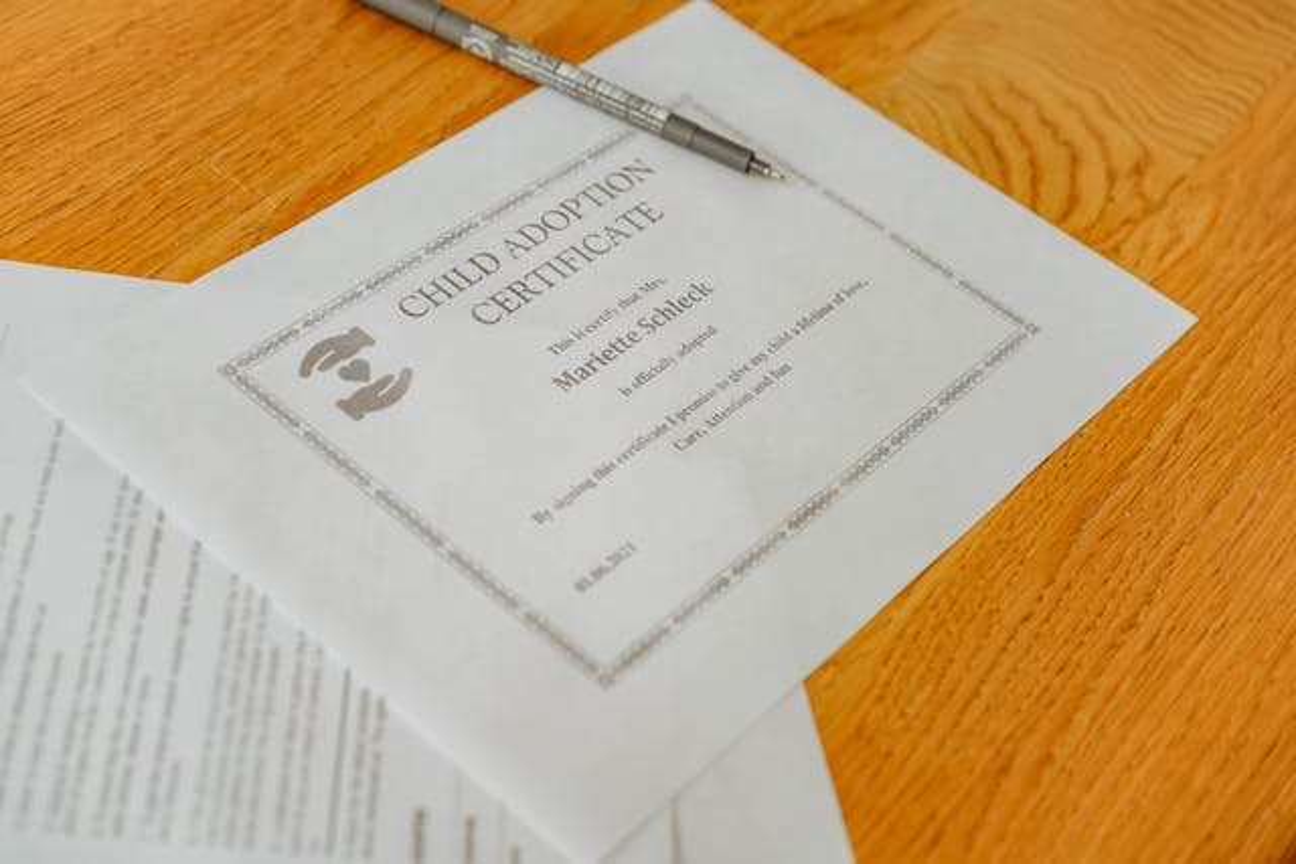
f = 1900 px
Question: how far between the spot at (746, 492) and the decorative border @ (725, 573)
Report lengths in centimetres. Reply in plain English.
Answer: The distance of the spot at (746, 492) from the decorative border @ (725, 573) is about 3.0 cm.

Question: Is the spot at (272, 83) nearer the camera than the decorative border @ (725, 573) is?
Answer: No.

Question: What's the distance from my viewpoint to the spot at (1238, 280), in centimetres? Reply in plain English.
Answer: Measured from the camera, the spot at (1238, 280) is 66.2 cm away.

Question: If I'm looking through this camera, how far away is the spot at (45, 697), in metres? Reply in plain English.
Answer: The camera sees the spot at (45, 697) at a depth of 0.540 m.

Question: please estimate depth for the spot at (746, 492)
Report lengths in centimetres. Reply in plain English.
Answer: The z-distance from the camera to the spot at (746, 492) is 59.2 cm.

